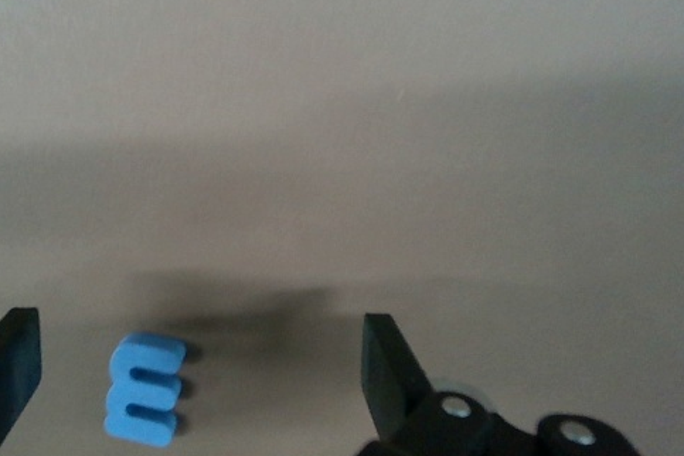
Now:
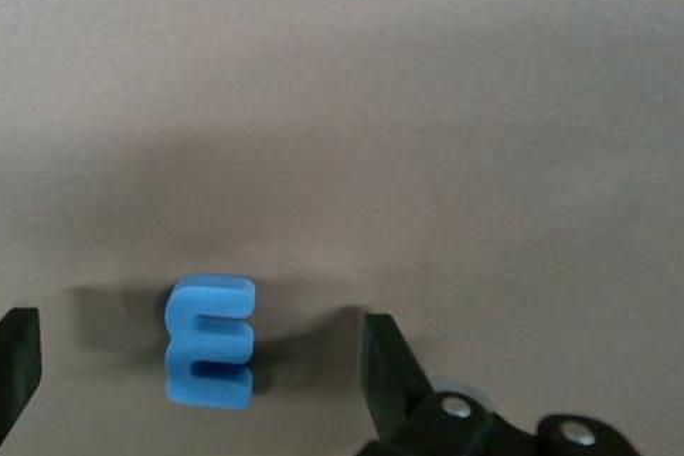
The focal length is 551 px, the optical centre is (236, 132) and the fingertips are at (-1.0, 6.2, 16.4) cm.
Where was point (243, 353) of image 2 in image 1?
[169, 402]
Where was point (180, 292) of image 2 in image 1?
[125, 346]
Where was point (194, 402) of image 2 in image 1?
[126, 437]
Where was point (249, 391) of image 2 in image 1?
[171, 433]
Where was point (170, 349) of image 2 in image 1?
[111, 391]
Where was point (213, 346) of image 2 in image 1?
[145, 393]
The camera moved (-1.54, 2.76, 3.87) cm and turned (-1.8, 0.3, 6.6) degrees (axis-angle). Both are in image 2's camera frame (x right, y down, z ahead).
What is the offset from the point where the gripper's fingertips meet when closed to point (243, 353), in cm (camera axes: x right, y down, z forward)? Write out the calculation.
Same point in image 1: (169, 402)
Lens distortion: small
Without the rotation = (169, 402) rotated by (1.8, -0.3, -6.6) degrees = (197, 387)
Parallax in x = 197 − 243 = -46 px
Pixels from centre = 197 − 236 = -39 px
Depth = (focal length × move right − pixels from centre × move ahead) / parallax = (551 × (-1.54) − (-39) × 3.87) / (-46) = (-848.54 − (-150.93)) / (-46) = -697.61 / (-46) = 15.2 cm
Right of the camera = (x − centre x) × depth / focal length = (243 − 236) × 15.2 / 551 = 0.2 cm
Down from the camera = (y − centre y) × depth / focal length = (353 − 132) × 15.2 / 551 = 6.1 cm
Offset = (right, down, depth) − fingertips = (0.2, 6.1, 15.2) − (-1.0, 6.2, 16.4) = (1.2, -0.1, -1.2) cm
Would the fingertips close on that exact spot? yes
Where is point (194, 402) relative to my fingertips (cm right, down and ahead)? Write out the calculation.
Same point in image 1: (126, 437)
Lens distortion: small
Without the rotation = (126, 437) rotated by (1.8, -0.3, -6.6) degrees = (159, 426)
Parallax in x = 159 − 194 = -35 px
Pixels from centre = 159 − 236 = -77 px
Depth = (focal length × move right − pixels from centre × move ahead) / parallax = (551 × (-1.54) − (-77) × 3.87) / (-35) = (-848.54 − (-297.99)) / (-35) = -550.55 / (-35) = 15.7 cm
Right of the camera = (x − centre x) × depth / focal length = (194 − 236) × 15.7 / 551 = -1.2 cm
Down from the camera = (y − centre y) × depth / focal length = (402 − 132) × 15.7 / 551 = 7.7 cm
Offset = (right, down, depth) − fingertips = (-1.2, 7.7, 15.7) − (-1.0, 6.2, 16.4) = (-0.2, 1.5, -0.7) cm
Would the fingertips close on that exact spot? maybe
